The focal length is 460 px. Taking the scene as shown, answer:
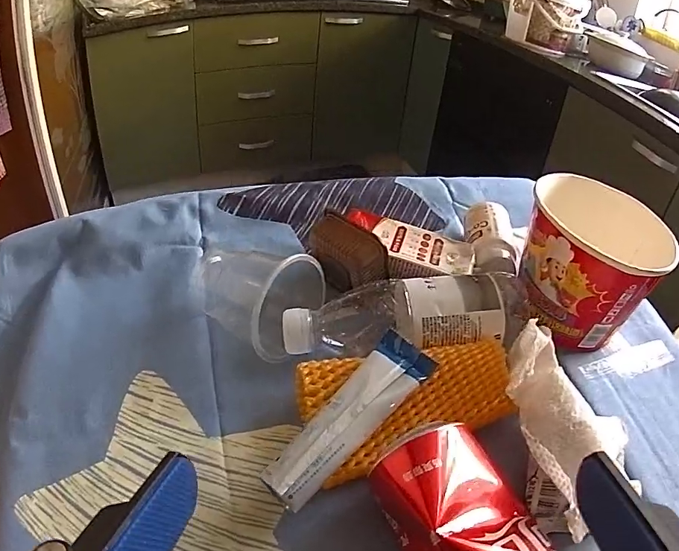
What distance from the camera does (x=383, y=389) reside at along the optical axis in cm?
26.3

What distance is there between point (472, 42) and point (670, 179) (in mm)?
855

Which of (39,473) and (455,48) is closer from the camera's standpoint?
(39,473)

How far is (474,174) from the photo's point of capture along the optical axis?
151.0 centimetres

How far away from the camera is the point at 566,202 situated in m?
0.372

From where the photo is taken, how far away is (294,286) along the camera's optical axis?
1.133ft

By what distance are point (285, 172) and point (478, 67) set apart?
95.6cm

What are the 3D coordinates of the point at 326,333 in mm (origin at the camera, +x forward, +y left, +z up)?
(327, 10, -41)

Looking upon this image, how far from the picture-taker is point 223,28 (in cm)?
149.0

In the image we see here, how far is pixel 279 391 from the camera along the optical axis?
0.314m

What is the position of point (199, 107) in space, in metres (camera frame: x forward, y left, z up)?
(1.667, 0.556, 0.668)

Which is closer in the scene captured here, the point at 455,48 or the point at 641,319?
the point at 641,319

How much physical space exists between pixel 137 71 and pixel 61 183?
1.898 feet

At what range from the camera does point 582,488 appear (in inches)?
3.68

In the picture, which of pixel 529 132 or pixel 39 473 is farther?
pixel 529 132

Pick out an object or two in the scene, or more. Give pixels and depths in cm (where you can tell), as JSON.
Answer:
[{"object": "clear water bottle", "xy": [390, 310]}, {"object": "crumpled paper towel", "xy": [562, 422], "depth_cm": 24.5}, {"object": "blue tablecloth", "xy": [107, 288], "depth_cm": 38.1}, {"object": "crushed red cola can", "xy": [465, 526], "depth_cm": 18.8}]

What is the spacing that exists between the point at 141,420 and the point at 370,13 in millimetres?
1763

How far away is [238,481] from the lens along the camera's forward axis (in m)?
0.258
